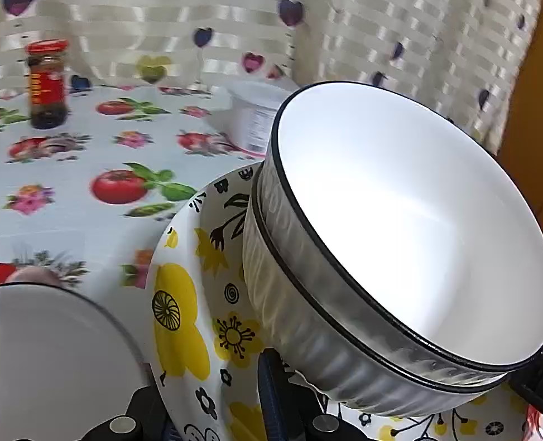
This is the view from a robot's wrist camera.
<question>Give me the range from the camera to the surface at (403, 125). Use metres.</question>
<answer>Around 0.144 metres.</answer>
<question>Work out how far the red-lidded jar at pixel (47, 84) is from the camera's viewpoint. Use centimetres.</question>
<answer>Roughly 39.1 centimetres.</answer>
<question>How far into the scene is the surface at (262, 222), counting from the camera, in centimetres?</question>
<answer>I'd say 9.8 centimetres.</answer>
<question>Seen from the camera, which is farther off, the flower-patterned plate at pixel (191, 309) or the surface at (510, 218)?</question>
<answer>The surface at (510, 218) is further.</answer>
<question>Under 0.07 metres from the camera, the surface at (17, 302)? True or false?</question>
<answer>False.</answer>
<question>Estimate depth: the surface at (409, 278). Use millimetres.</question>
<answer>Somewhere near 147 millimetres.</answer>
